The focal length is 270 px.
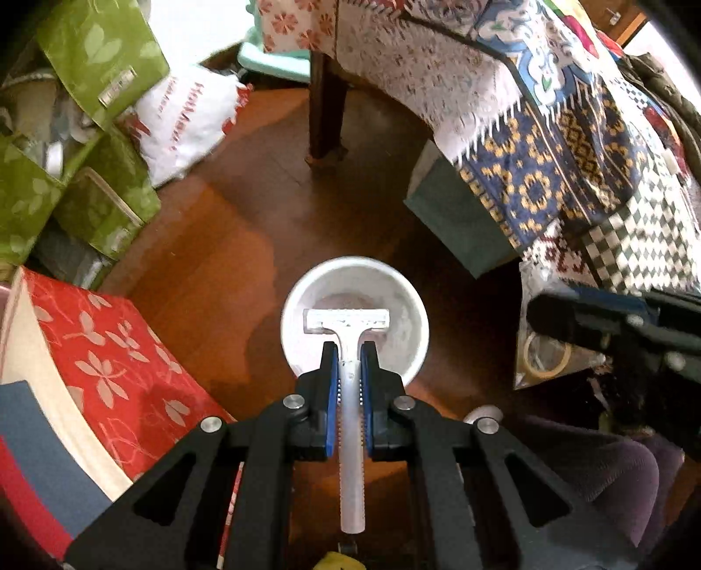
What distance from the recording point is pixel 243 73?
565 millimetres

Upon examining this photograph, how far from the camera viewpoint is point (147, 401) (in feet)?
0.87

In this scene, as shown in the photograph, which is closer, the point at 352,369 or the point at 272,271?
the point at 352,369

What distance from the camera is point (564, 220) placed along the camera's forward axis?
0.700 ft

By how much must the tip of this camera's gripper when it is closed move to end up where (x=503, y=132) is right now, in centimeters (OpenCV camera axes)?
(13.0, -16.3, 4.6)

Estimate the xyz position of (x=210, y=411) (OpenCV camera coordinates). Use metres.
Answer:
(-0.257, 0.234, 0.400)

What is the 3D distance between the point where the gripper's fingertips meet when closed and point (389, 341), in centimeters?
29.9

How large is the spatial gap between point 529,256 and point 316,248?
1.328 feet

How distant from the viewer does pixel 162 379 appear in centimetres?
34.6

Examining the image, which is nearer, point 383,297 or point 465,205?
point 383,297

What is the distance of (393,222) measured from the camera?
0.58 metres

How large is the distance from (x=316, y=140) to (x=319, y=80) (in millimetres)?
165

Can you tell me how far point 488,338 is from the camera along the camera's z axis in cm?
54.8

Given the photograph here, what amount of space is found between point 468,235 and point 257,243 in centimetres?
43.7

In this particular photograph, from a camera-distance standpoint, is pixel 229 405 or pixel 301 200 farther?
pixel 301 200

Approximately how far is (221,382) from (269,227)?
0.34 metres

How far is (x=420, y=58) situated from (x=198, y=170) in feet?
1.89

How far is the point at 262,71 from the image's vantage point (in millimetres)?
549

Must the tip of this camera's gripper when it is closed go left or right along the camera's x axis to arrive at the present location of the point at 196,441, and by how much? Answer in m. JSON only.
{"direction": "left", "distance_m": 0.042}

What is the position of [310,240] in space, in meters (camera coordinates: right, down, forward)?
(-0.085, -0.087, 0.549)

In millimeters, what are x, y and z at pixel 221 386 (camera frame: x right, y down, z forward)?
(-262, 208, 467)

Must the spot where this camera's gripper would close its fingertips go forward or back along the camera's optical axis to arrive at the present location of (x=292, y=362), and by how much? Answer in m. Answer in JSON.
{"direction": "forward", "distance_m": 0.179}

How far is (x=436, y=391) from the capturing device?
512mm

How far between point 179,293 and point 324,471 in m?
0.49

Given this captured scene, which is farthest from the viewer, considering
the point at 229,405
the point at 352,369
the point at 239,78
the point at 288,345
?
the point at 239,78

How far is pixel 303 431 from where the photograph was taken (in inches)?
2.72

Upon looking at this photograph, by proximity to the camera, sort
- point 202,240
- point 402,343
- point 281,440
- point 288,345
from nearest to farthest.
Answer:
point 281,440 → point 288,345 → point 402,343 → point 202,240
